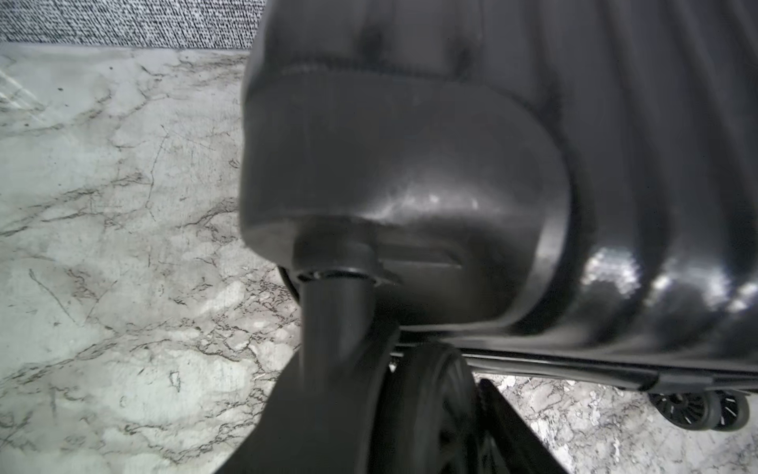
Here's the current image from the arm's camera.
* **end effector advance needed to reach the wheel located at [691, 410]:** 0.09 meters
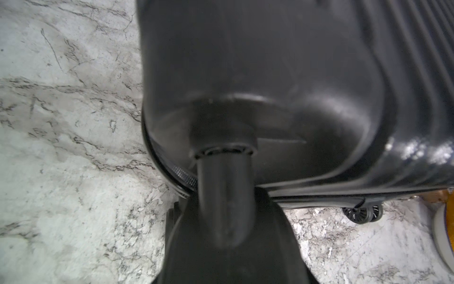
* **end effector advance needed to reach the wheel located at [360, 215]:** 0.14 meters
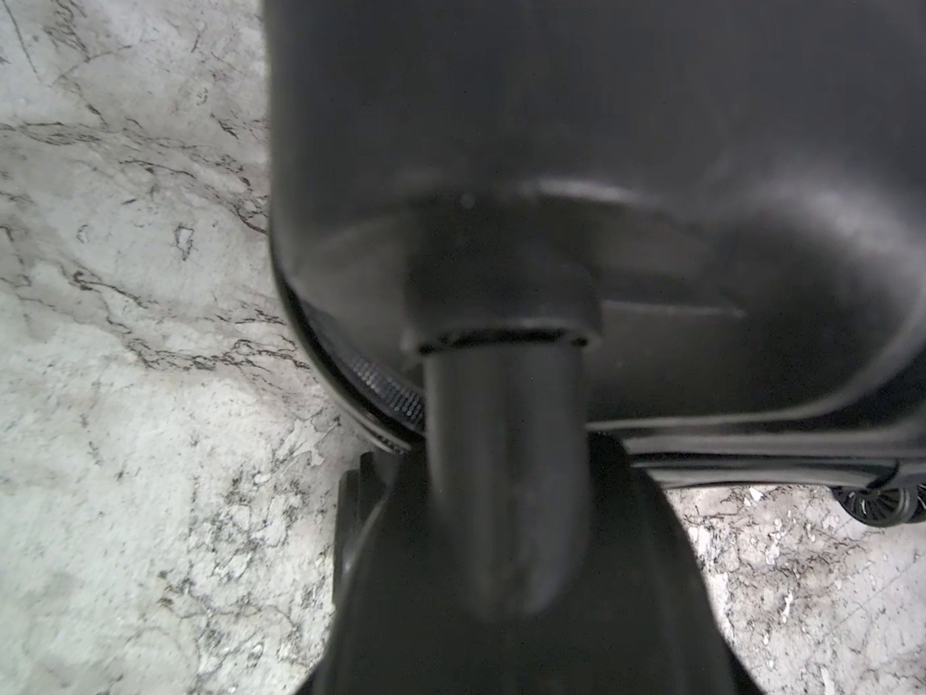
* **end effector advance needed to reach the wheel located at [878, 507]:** 0.13 meters
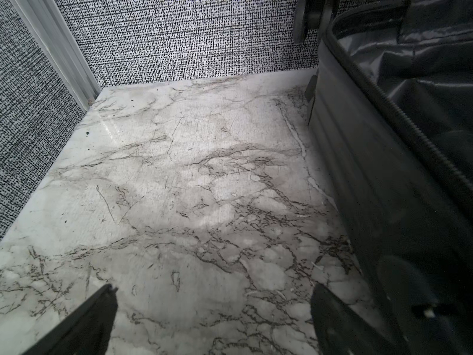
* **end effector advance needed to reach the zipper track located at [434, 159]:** 0.02 meters
